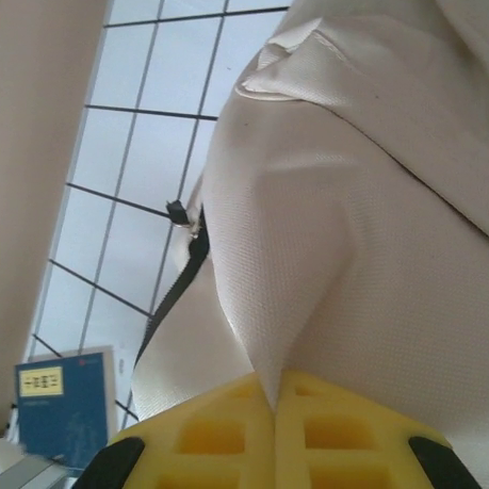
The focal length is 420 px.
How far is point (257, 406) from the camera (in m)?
0.073
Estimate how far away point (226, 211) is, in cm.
11.1
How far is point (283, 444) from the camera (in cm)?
6.1
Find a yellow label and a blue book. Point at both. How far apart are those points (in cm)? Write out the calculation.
Yellow label: pixel (42, 381), depth ~ 49.3 cm
Blue book: pixel (65, 393), depth ~ 46.6 cm
Gap across the image ~ 4.1 cm
Depth gap = 49.3 - 46.6 = 2.7 cm
Total distance = sqrt(gap across the image**2 + depth gap**2) = sqrt(4.1**2 + 2.7**2) = 4.9 cm
